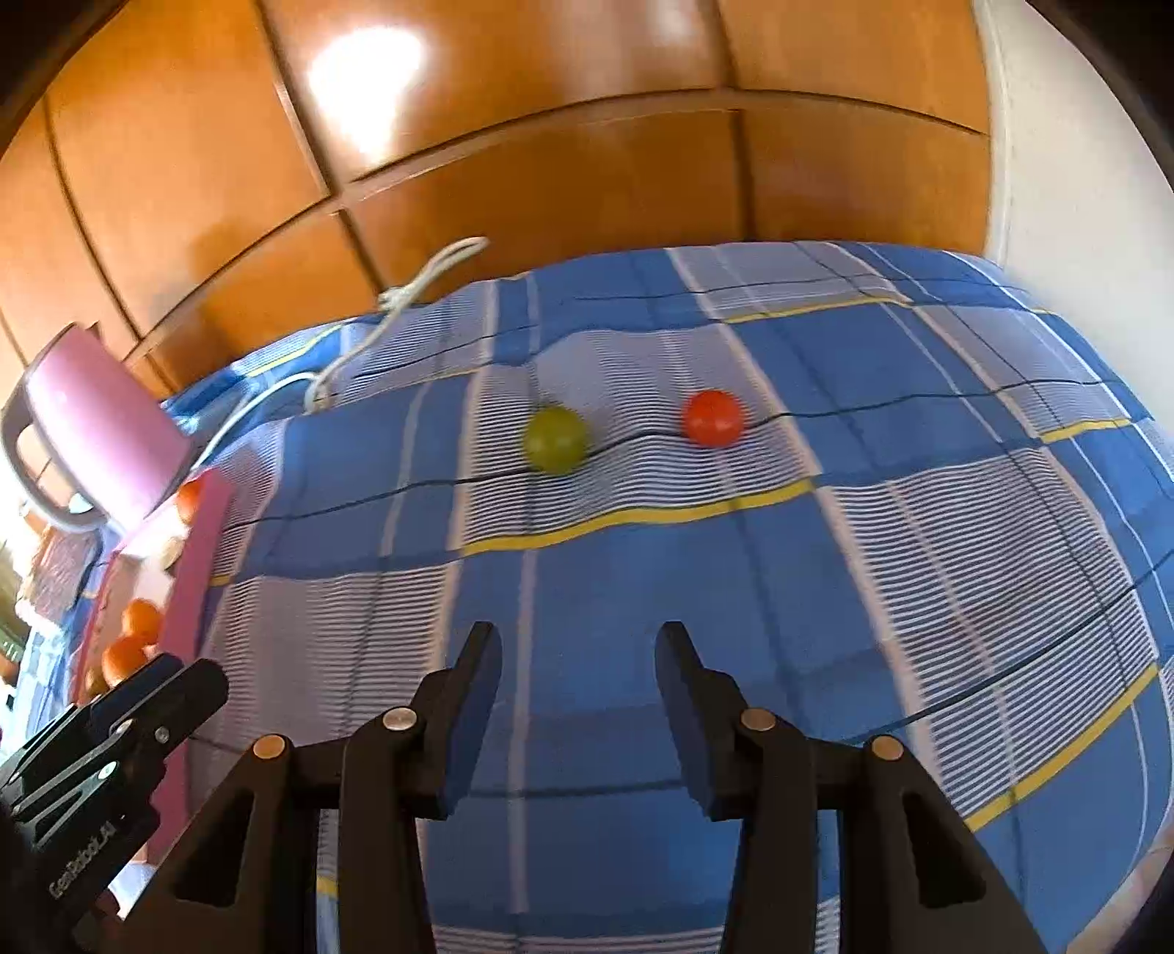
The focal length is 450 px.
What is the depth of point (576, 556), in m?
0.19
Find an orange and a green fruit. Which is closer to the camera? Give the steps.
Orange: at (189, 494), depth ~ 25.1 cm
Green fruit: at (556, 432), depth ~ 20.7 cm
Comparison: 20.7 < 25.1
Closer to the camera: green fruit
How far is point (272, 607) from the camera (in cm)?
20.7
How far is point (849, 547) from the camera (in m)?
0.16
